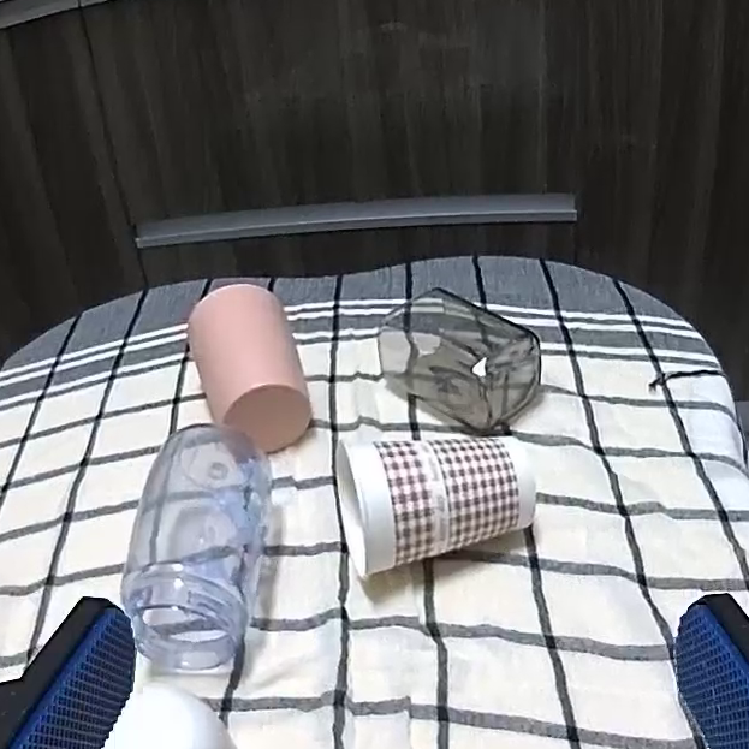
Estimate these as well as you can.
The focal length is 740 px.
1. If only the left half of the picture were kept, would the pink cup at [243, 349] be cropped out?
No.
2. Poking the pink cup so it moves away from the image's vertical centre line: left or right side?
Right.
